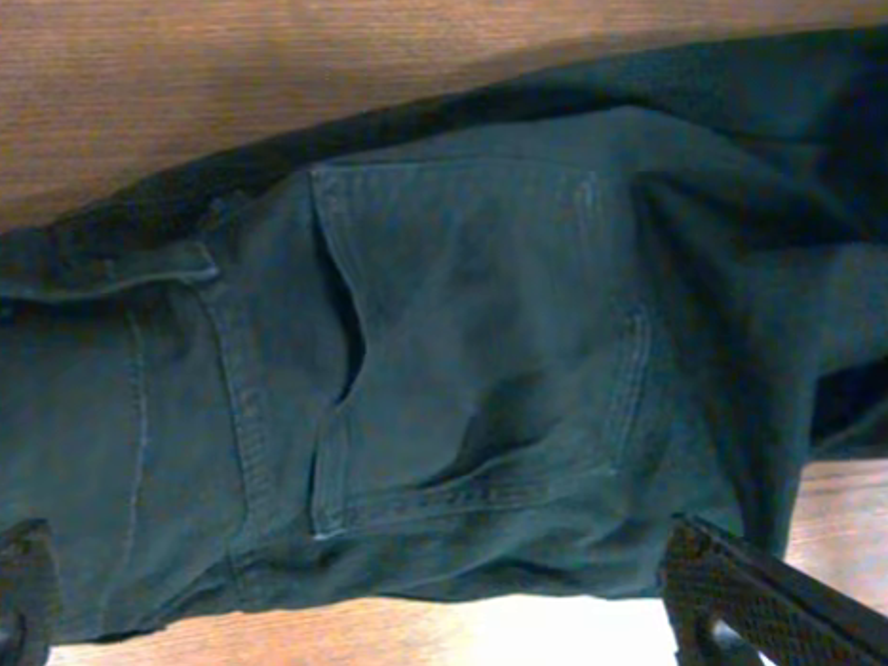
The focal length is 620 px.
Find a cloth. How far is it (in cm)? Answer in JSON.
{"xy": [497, 322], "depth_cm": 24.0}
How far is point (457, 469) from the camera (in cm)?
24.5
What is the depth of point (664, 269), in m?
0.257
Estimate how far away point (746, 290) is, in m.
0.244
